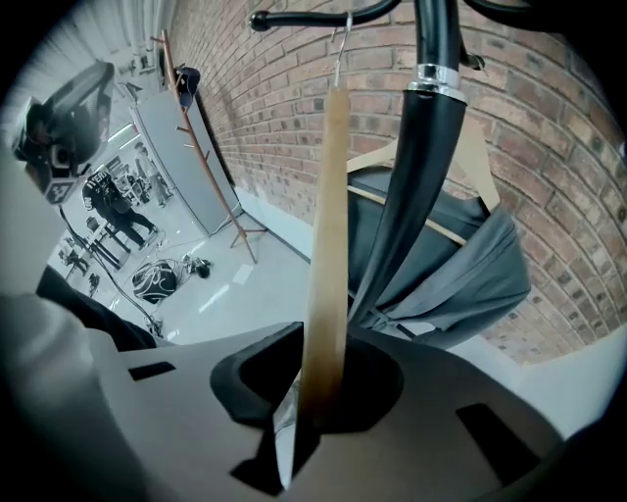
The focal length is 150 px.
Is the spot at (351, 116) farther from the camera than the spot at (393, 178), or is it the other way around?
The spot at (351, 116).

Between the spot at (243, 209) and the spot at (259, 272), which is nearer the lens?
The spot at (259, 272).

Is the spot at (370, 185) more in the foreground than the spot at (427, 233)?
No.

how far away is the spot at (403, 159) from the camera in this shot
Around 109 mm.

